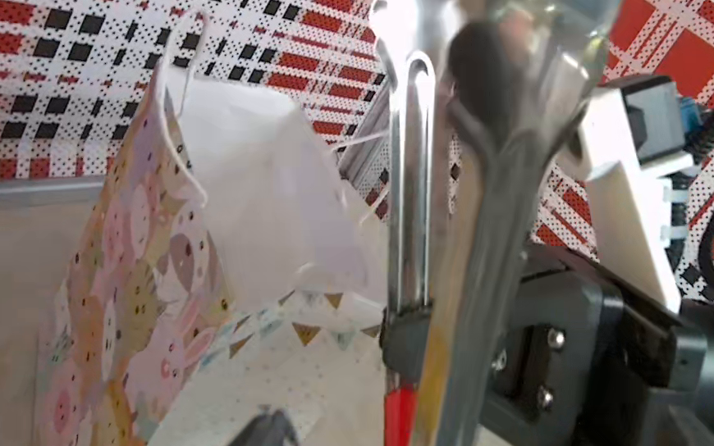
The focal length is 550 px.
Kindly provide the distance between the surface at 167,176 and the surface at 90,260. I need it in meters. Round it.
About 0.14 meters apart.
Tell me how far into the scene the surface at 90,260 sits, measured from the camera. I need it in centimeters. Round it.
Somewhere near 47 centimeters.
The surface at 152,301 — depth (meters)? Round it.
Maybe 0.35 meters.
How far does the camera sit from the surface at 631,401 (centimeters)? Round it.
Roughly 19 centimeters.
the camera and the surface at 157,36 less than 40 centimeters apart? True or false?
false
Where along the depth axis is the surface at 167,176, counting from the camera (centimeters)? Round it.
36 centimeters or so.
